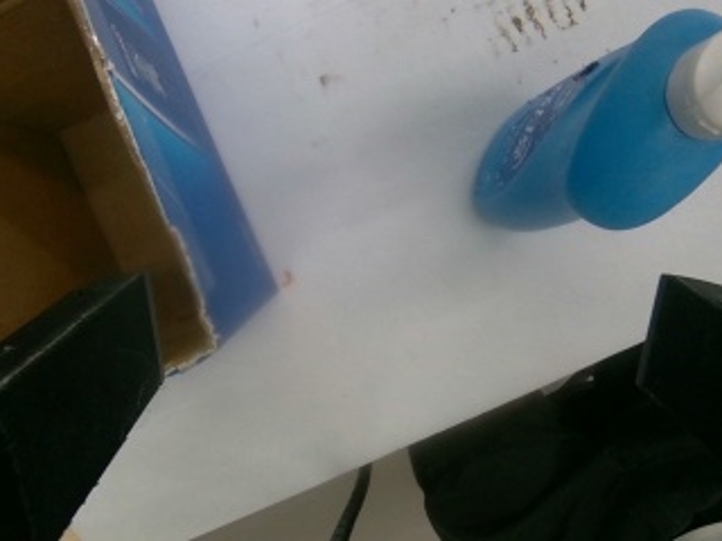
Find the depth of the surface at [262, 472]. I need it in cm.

35.2 cm.

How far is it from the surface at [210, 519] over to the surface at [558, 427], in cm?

They're about 34.0 cm apart.

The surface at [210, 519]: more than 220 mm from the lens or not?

Yes.

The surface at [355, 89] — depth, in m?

Looks like 0.329 m.

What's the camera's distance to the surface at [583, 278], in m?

Estimated at 0.349 m.

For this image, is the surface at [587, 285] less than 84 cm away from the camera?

Yes.

